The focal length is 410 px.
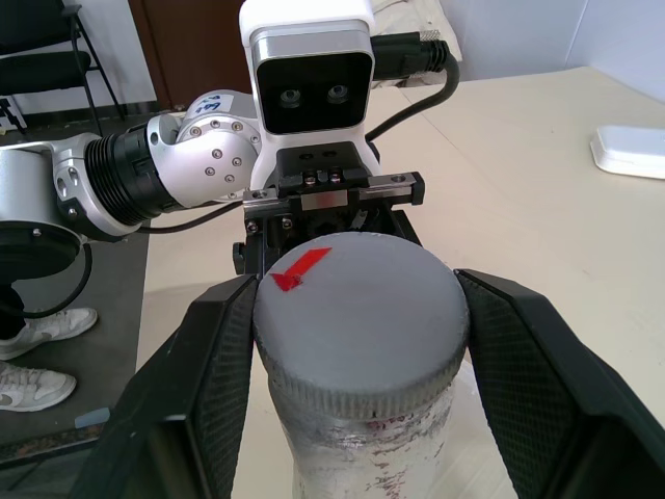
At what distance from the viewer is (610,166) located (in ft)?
1.65

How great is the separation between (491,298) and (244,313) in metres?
0.05

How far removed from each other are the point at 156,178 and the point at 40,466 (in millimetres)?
960

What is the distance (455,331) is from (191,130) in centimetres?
20.0

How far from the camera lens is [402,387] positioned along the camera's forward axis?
76 millimetres

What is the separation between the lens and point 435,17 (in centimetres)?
102.8

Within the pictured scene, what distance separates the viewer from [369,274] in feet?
0.33

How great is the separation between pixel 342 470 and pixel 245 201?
100 millimetres

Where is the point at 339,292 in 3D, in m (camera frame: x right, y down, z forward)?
(0.003, 0.010, 0.094)

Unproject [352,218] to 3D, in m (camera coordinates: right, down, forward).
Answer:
(0.012, -0.012, 0.172)

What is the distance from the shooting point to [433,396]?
0.266 feet

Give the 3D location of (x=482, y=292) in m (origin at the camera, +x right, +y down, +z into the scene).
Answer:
(0.034, 0.010, 0.088)

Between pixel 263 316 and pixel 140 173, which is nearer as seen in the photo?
pixel 263 316

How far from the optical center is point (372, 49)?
0.15 metres

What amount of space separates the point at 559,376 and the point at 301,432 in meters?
0.06

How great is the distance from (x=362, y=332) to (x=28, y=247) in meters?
0.23

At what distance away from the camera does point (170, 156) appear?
0.774 ft

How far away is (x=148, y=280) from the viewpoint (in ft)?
1.22

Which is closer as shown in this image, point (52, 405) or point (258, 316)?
point (258, 316)

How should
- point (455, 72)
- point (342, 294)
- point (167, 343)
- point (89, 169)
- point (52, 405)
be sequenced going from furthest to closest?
point (52, 405) → point (89, 169) → point (455, 72) → point (342, 294) → point (167, 343)

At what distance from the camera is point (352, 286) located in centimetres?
9.6

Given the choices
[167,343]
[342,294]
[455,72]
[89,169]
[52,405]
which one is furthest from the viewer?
[52,405]

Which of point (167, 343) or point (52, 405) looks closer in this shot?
point (167, 343)
